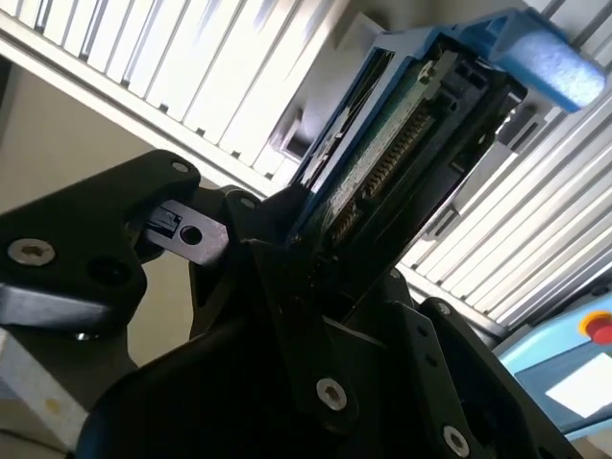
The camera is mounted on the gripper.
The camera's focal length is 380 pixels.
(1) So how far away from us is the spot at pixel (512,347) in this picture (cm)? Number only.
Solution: 45.2
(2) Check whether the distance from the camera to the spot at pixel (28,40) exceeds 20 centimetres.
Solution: Yep.
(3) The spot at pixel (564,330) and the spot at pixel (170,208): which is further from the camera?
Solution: spot at pixel (564,330)
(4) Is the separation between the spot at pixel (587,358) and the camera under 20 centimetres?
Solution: Nope.
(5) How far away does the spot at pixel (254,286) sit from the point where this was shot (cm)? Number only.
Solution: 8.1
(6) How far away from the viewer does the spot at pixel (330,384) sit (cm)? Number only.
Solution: 6.4
